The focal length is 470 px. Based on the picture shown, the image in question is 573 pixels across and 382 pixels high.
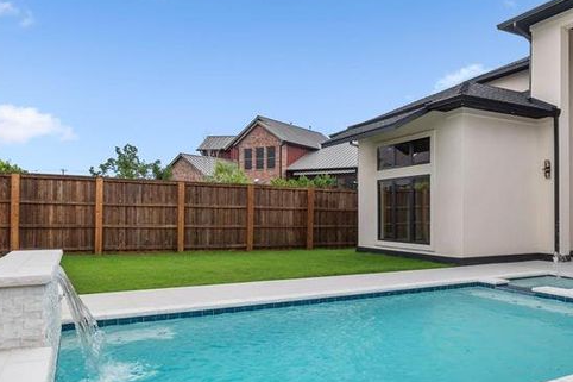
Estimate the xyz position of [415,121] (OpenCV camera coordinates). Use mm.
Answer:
(3391, -1780, 11881)

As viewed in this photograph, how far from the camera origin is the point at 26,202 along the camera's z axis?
42.4 feet

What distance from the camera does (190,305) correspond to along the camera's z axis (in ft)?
21.3

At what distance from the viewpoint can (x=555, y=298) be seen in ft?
22.1

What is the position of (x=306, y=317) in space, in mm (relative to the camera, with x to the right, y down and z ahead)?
(300, 1707, 6327)

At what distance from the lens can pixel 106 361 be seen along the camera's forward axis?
16.1 feet

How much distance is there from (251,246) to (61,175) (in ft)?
17.3

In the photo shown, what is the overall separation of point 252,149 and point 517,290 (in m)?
25.0

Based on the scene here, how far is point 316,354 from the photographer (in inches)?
194

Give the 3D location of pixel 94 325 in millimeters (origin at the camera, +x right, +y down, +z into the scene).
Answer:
(-2057, 1500, 5600)

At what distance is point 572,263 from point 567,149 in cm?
286

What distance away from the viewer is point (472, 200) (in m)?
10.2

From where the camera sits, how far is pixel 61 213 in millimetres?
13176

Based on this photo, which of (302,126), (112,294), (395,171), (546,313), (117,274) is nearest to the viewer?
(546,313)

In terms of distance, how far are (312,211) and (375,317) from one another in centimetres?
932

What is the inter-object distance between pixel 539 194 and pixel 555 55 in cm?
359

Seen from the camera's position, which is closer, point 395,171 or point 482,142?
point 482,142

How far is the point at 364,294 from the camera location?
736 centimetres

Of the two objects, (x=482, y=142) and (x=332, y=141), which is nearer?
(x=482, y=142)

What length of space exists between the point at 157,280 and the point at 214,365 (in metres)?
4.32

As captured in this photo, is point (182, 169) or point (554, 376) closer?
point (554, 376)

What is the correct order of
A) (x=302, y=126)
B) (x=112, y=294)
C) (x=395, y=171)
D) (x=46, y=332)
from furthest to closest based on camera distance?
(x=302, y=126) → (x=395, y=171) → (x=112, y=294) → (x=46, y=332)

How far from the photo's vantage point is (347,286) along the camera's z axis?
7.84 meters
